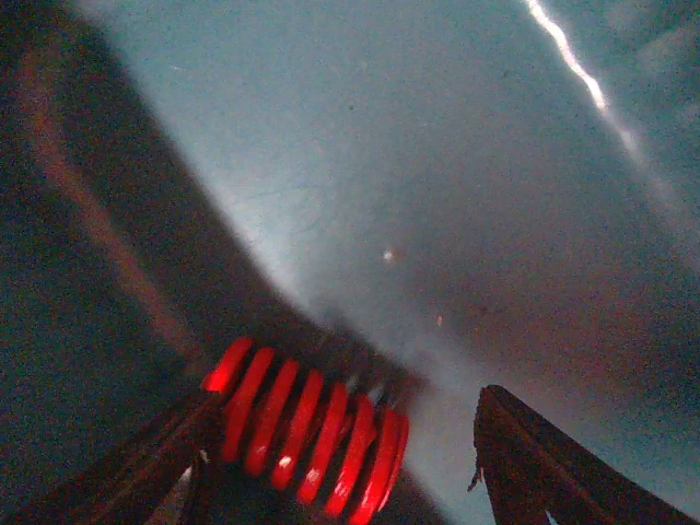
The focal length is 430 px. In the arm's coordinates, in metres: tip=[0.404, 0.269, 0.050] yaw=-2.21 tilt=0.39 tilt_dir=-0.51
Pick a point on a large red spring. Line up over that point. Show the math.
Large red spring: pixel (329, 447)
Spot straight below the gripper: (353, 387)
Error right in the picture ≈ -0.006 m
Error up in the picture ≈ -0.011 m
Picture right, in the arm's axes = (cos(yaw), sin(yaw)) = (cos(-2.21), sin(-2.21)) = (-0.597, -0.803)
Picture up, in the arm's axes = (-sin(yaw), cos(yaw)) = (0.803, -0.597)
Move = error right × picture right + error up × picture up = -0.006 × (-0.597, -0.803) + (-0.011) × (0.803, -0.597) = (-0.005, 0.011) m
Target = tip + move = (0.404, 0.269) + (-0.005, 0.011) = (0.399, 0.280) m
Length of the move = √((-0.005)² + 0.011²) = 0.012 m
Lined up before moving (within 0.02 m)? 0.012 < 0.02, so yes
